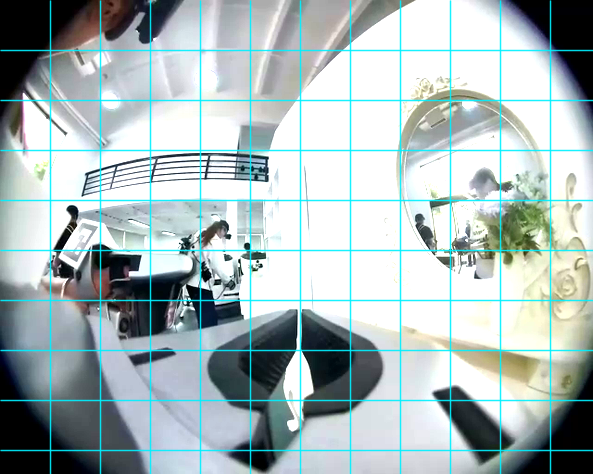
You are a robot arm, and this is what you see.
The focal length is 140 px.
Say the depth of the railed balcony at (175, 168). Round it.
around 256 cm
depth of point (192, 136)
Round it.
around 279 cm
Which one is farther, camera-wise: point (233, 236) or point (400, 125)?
point (233, 236)
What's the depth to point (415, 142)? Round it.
around 35 cm
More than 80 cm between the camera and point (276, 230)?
yes
